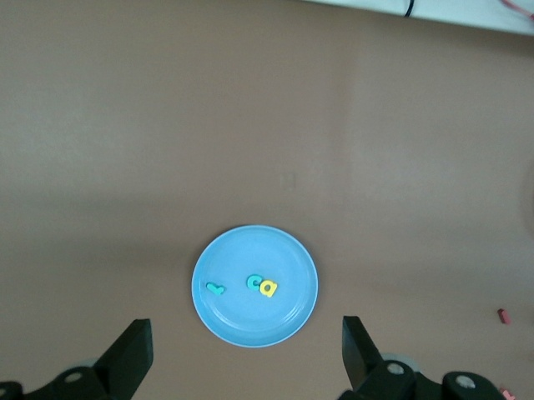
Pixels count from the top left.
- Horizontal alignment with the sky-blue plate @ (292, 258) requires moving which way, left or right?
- right
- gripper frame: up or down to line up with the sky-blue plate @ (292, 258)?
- down
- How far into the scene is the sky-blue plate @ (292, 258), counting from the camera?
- 523 millimetres
